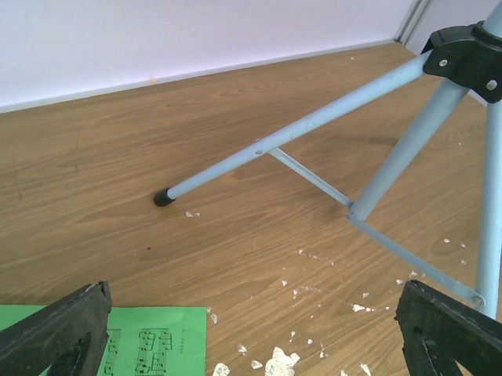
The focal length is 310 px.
Should the gripper move up or down in the image if it needs to get closer to the stand seen at [460, 54]?
Answer: up
Assess: does a 9 in forward motion of the gripper leave the fingertips short of the tripod leg seen at [449, 94]? (Y/N)
Answer: N.
If the goal is to move the gripper toward the stand seen at [460, 54], is the correct sideways direction left or right?
Answer: right
